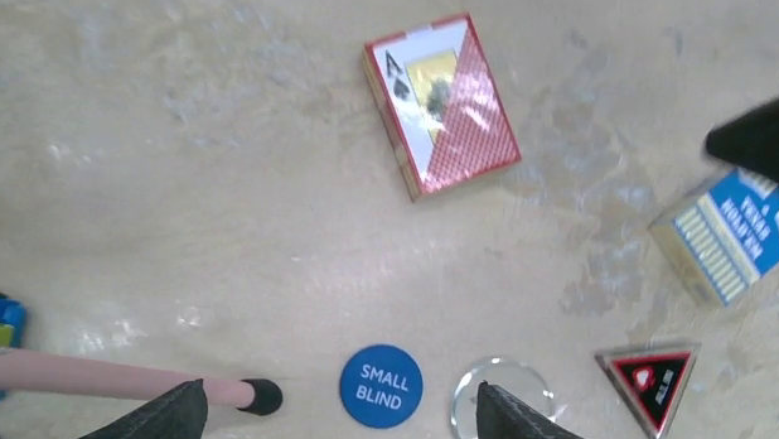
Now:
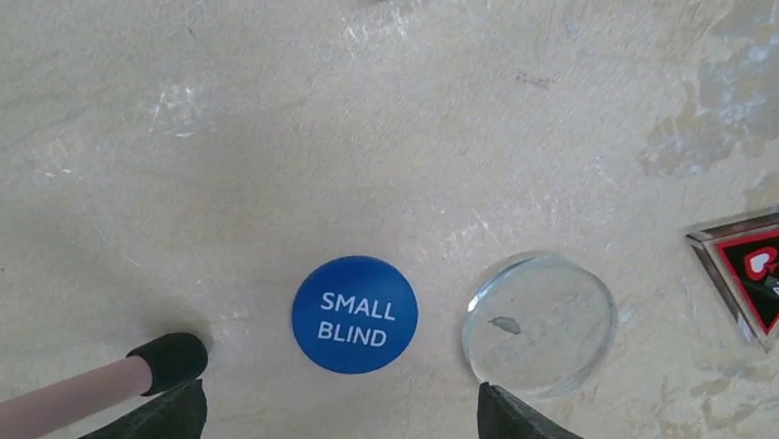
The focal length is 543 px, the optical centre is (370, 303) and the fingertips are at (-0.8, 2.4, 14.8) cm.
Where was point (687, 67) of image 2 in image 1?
[580, 255]
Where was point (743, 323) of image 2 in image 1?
[642, 424]
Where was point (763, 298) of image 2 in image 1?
[650, 404]
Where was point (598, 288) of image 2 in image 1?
[541, 386]
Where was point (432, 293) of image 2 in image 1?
[433, 376]
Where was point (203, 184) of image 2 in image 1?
[300, 288]
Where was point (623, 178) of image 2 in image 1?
[551, 314]
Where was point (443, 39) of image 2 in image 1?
[444, 225]
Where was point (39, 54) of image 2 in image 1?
[227, 209]
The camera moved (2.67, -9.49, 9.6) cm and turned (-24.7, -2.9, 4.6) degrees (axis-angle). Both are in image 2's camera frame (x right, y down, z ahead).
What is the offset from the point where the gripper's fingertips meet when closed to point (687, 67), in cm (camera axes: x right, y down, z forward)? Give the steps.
Match in image 1: (580, 255)
Lens distortion: small
Without the rotation = (580, 255) rotated by (24.7, 2.9, -4.6) degrees = (633, -34)
Shift in y = -34 - 67 = -101 px
Pixels from centre = -34 - 303 = -337 px
Depth = (focal length * move down - pixels from centre * move ahead) / shift = (543 * (-9.49) - (-337) * 9.6) / (-101) = (-5153.07 - (-3235.2)) / (-101) = -1917.87 / (-101) = 19.0 cm
Right of the camera ≈ 11.3 cm
Down from the camera ≈ -8.3 cm
Offset = (right, down, depth) - fingertips = (11.3, -8.3, 19.0) - (-0.8, 2.4, 14.8) = (12.1, -10.7, 4.2) cm
Is that point where the fingertips would close? no
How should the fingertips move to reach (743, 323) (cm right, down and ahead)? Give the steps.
Match in image 1: (642, 424)
Lens distortion: small
Without the rotation = (642, 424) rotated by (24.7, 2.9, -4.6) degrees = (679, 162)
Shift in y = 162 - 323 = -161 px
Pixels from centre = 162 - 303 = -141 px
Depth = (focal length * move down - pixels from centre * move ahead) / shift = (543 * (-9.49) - (-141) * 9.6) / (-161) = (-5153.07 - (-1353.6)) / (-161) = -3799.47 / (-161) = 23.6 cm
Right of the camera ≈ 16.4 cm
Down from the camera ≈ 0.9 cm
Offset = (right, down, depth) - fingertips = (16.4, 0.9, 23.6) - (-0.8, 2.4, 14.8) = (17.2, -1.5, 8.8) cm
Is that point where the fingertips would close? no
